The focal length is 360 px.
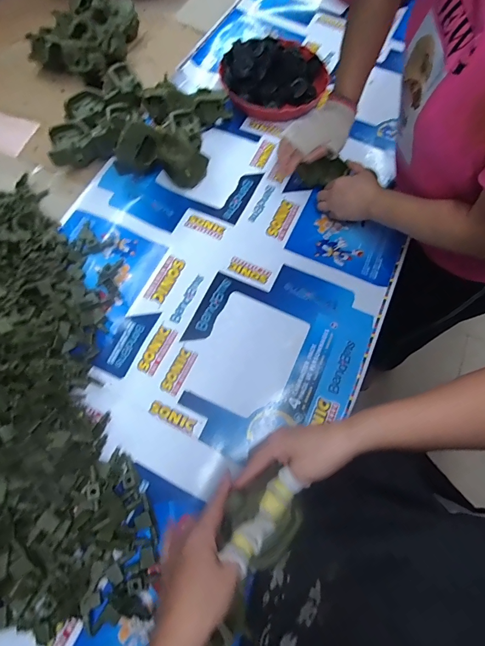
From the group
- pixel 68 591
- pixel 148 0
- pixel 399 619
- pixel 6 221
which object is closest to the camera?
pixel 399 619

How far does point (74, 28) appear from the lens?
2.538 feet

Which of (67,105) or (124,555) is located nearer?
(124,555)

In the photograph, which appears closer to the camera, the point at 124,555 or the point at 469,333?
the point at 124,555

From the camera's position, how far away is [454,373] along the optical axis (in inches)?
50.75

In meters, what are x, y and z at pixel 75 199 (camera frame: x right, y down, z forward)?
(-0.323, -0.238, 0.701)

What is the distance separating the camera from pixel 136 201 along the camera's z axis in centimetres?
71.4

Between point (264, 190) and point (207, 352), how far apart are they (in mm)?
358

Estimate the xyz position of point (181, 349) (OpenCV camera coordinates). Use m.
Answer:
(-0.103, 0.045, 0.609)

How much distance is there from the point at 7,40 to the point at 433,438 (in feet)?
3.91

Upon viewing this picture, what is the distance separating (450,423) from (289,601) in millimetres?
207

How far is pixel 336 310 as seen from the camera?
64.5 cm

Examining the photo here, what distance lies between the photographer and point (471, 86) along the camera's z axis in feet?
1.25

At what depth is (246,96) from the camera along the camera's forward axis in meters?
0.78

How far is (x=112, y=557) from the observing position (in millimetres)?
493

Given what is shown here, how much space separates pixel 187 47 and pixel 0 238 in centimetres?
63.7

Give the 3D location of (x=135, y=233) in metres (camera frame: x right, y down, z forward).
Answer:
(-0.204, -0.169, 0.688)

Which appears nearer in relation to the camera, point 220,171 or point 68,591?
point 68,591

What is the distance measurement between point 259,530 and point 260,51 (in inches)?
35.45

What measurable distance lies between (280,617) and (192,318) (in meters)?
0.43

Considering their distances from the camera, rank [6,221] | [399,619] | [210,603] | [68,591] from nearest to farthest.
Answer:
[399,619] < [210,603] < [68,591] < [6,221]

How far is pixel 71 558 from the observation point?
0.47m

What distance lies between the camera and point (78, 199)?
0.69 m
